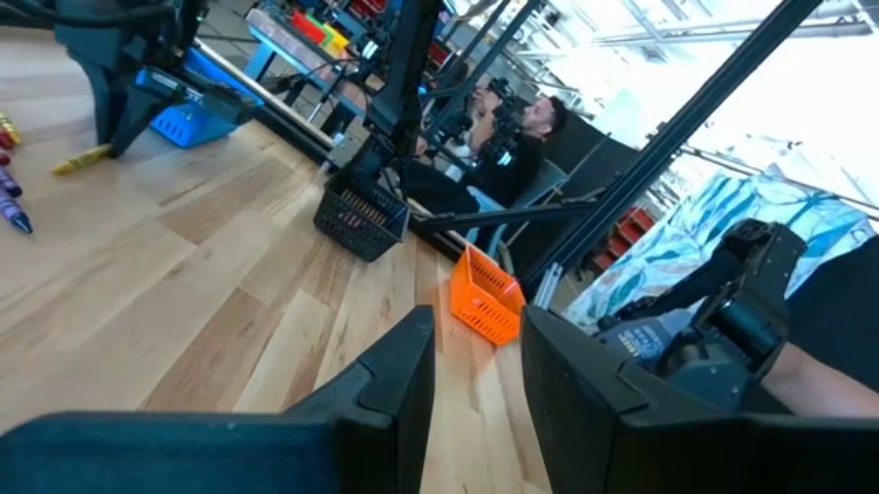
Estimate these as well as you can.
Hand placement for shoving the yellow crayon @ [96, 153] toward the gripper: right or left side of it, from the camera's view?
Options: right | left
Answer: left
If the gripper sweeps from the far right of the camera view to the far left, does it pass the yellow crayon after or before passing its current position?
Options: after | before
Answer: after
